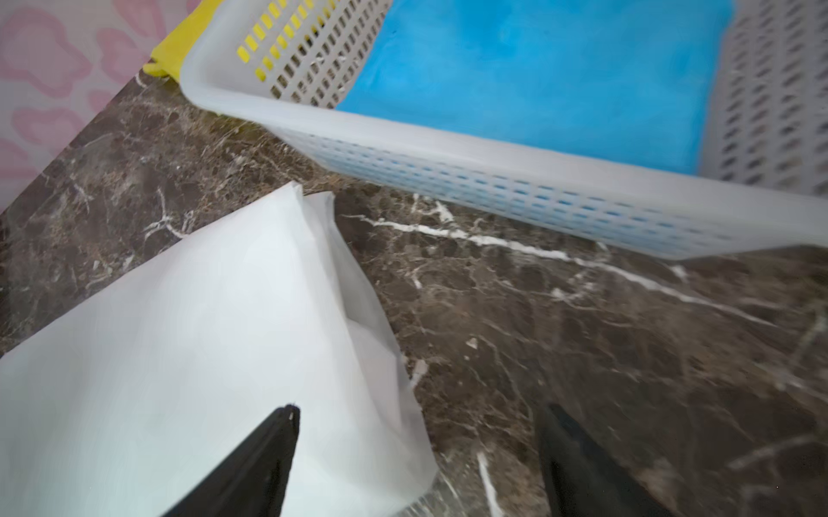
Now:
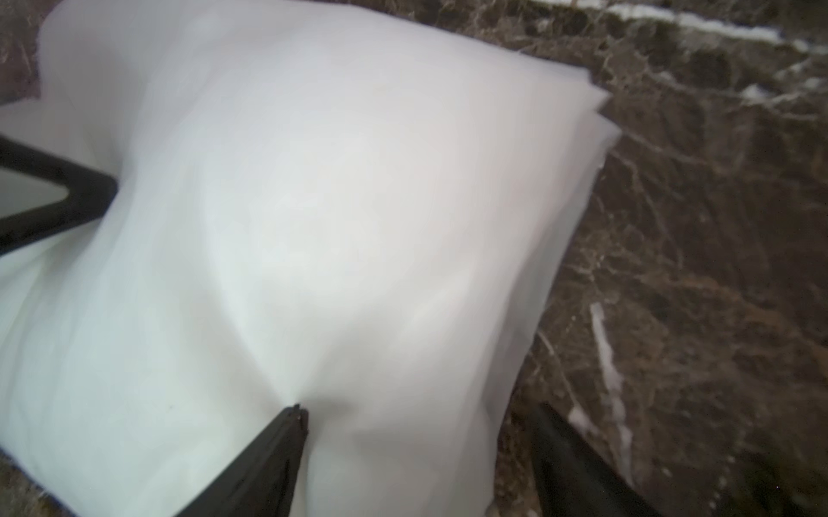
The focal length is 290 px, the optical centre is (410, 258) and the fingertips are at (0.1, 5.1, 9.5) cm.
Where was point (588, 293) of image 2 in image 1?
[474, 444]
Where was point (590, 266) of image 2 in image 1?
[474, 423]
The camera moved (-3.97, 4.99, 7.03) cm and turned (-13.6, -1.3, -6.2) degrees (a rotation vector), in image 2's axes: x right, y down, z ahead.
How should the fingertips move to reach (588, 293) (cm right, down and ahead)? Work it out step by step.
Match in image 1: (474, 444)
Lens distortion: small
With the camera's turn undone = (474, 444) rotated by (13.6, 1.3, 6.2) degrees = (459, 364)
Parallax in x = 459 - 588 = -129 px
Pixels from centre = 459 - 410 = 49 px
Depth = (focal length * move right - pixels from centre * move ahead) / parallax = (290 * (-3.97) - 49 * 7.03) / (-129) = (-1151.3 - 344.47) / (-129) = -1495.77 / (-129) = 11.6 cm
Right of the camera = (x - centre x) * depth / focal length = (588 - 410) * 11.6 / 290 = 7.1 cm
Down from the camera = (y - centre y) * depth / focal length = (293 - 258) * 11.6 / 290 = 1.4 cm
From the fingertips = (right, down, depth) - fingertips = (7.1, 1.4, 11.6) - (0.1, 5.1, 9.5) = (7.0, -3.7, 2.1) cm
Between the fingers? no
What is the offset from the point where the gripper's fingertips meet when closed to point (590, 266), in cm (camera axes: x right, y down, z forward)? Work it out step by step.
Match in image 1: (474, 423)
Lens distortion: small
With the camera's turn undone = (474, 423) rotated by (13.6, 1.3, 6.2) degrees = (461, 347)
Parallax in x = 461 - 590 = -129 px
Pixels from centre = 461 - 410 = 51 px
Depth = (focal length * move right - pixels from centre * move ahead) / parallax = (290 * (-3.97) - 51 * 7.03) / (-129) = (-1151.3 - 358.53) / (-129) = -1509.83 / (-129) = 11.7 cm
Right of the camera = (x - centre x) * depth / focal length = (590 - 410) * 11.7 / 290 = 7.3 cm
Down from the camera = (y - centre y) * depth / focal length = (266 - 258) * 11.7 / 290 = 0.3 cm
From the fingertips = (right, down, depth) - fingertips = (7.3, 0.3, 11.7) - (0.1, 5.1, 9.5) = (7.2, -4.8, 2.2) cm
Between the fingers? no
